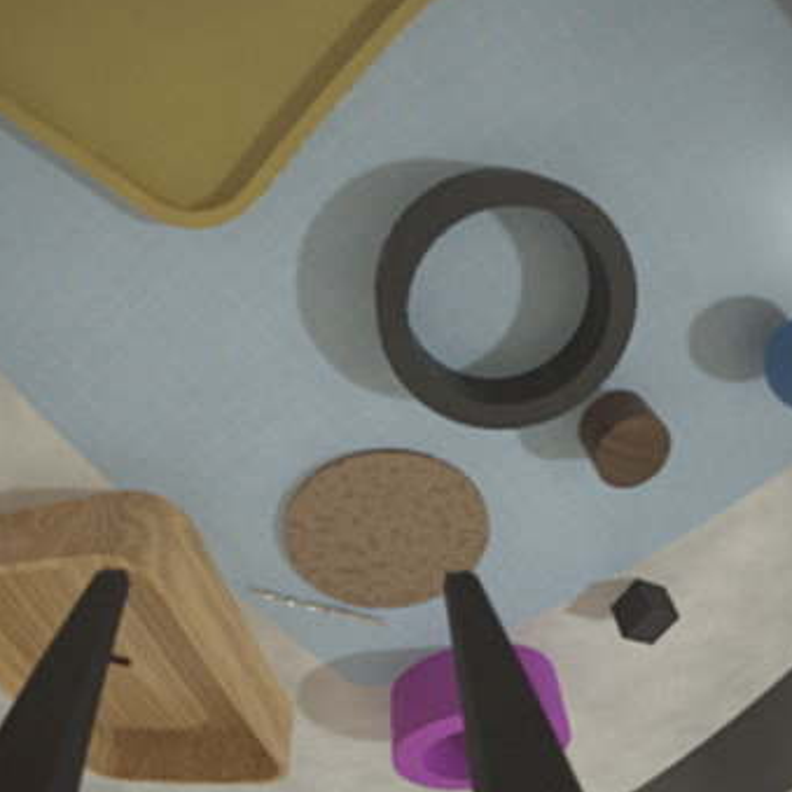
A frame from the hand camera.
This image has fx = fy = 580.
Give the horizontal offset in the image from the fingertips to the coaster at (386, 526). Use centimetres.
right by 3.5 centimetres
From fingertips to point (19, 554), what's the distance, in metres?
0.203 metres
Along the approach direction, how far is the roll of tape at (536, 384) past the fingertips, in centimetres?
12.3 centimetres
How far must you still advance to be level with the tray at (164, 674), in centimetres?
13.0 centimetres
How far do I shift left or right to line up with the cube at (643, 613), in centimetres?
right by 18.0 centimetres
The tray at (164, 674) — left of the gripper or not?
yes
